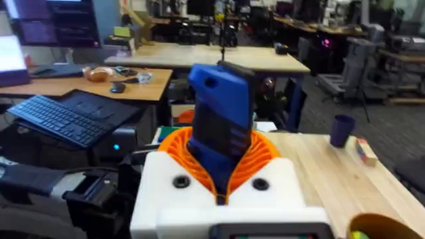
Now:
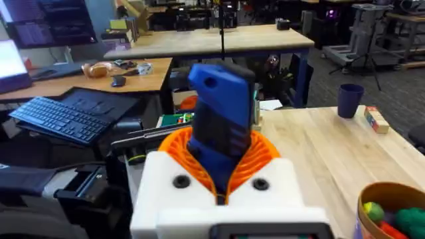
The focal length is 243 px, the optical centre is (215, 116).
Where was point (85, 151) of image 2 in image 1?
[74, 154]
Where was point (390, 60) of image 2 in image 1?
[380, 94]
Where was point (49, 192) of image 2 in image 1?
[58, 192]
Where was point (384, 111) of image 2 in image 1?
[373, 144]
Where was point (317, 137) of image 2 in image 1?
[309, 163]
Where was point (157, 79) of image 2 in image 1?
[157, 90]
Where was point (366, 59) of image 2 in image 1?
[357, 91]
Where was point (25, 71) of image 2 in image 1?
[24, 67]
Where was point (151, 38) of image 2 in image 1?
[152, 48]
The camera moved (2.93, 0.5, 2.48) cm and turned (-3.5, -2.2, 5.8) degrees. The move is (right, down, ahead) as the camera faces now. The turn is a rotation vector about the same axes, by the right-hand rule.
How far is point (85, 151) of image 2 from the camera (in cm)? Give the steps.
Match in image 1: (74, 154)
Lens distortion: small
Without the rotation = (74, 154) rotated by (3.5, 2.2, -5.8) degrees = (91, 151)
Parallax in x = 91 - 85 = 6 px, too small to triangulate
Estimated depth ~ 221.8 cm
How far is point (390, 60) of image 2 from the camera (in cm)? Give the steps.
Match in image 1: (380, 94)
Lens distortion: small
Without the rotation = (380, 94) rotated by (3.5, 2.2, -5.8) degrees = (392, 60)
Parallax in x = 392 - 390 = 2 px, too small to triangulate
Estimated depth ~ 363.5 cm
